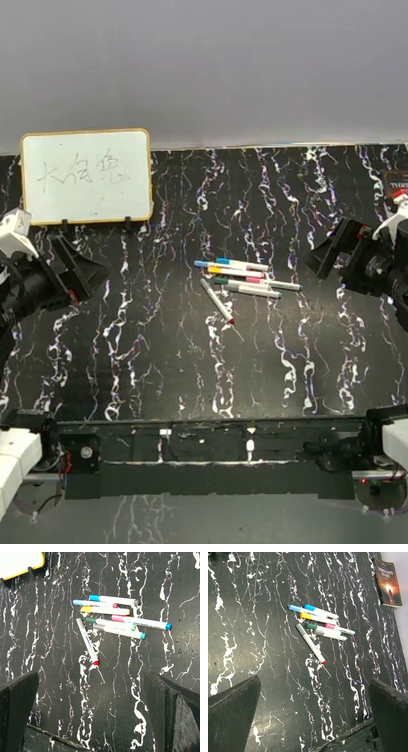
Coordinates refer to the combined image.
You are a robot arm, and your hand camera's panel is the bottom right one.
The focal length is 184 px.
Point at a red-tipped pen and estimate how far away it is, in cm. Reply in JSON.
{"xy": [310, 643], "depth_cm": 46.4}
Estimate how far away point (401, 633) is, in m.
0.815
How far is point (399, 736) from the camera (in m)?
0.091
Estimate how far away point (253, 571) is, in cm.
40.5
